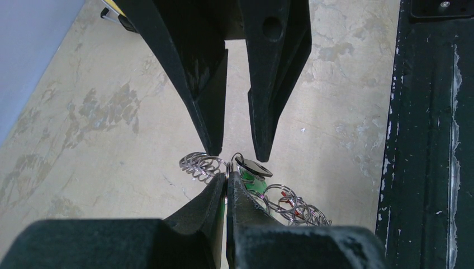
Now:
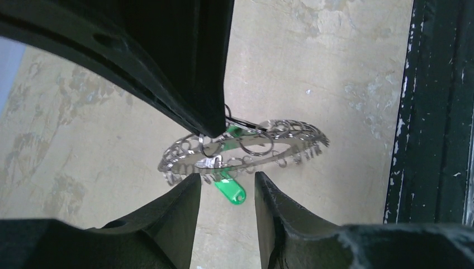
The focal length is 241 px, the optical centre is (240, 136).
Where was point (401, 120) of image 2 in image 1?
[386, 160]
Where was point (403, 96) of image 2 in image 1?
[388, 138]
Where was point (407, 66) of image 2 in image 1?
[391, 112]
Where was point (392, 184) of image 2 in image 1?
[380, 220]
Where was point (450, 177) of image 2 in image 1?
[433, 215]
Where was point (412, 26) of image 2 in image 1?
[394, 78]
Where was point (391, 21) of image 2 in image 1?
[376, 73]
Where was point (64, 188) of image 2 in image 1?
[60, 210]
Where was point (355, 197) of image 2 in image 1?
hidden
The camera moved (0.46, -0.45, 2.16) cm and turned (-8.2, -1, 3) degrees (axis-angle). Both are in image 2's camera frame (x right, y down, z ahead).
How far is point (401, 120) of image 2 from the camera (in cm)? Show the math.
Match in image 1: (386, 160)
Lens distortion: small
With the camera's turn undone = (386, 160) rotated by (8.2, 1, -3) degrees = (392, 118)
Shift in x = 392 − 401 = -9 px, too small to triangulate
Depth by eye ≈ 24.8 cm
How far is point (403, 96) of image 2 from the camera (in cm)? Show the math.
Match in image 1: (388, 138)
Lens distortion: small
With the camera's turn undone = (388, 138) rotated by (8.2, 1, -3) degrees = (395, 95)
Shift in x = 395 − 403 = -8 px, too small to triangulate
Depth by eye ≈ 25.2 cm
